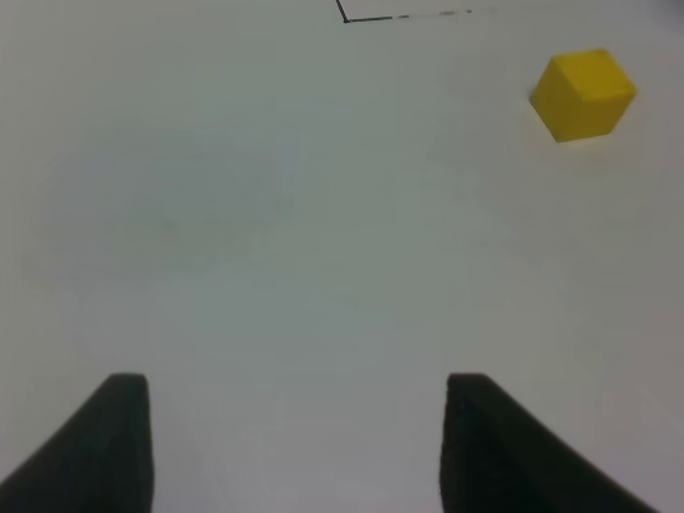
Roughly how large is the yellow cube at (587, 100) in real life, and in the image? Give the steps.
Actual size: about 5.7 cm
Endpoints: (557, 56), (608, 132)
Apparent size = sqrt((608 - 557)^2 + (132 - 56)^2) = 92 px
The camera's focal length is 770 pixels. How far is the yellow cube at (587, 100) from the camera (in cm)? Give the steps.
Distance = focal length * actual size / apparent size = 770 * 5.7 / 92 = 47.7 cm
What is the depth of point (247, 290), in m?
0.407
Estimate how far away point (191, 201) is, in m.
0.440
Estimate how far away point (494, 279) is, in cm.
42.0
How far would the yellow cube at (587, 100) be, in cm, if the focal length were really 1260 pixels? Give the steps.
Distance = focal length * actual size / apparent size = 1260 * 5.7 / 92 = 78.1 cm
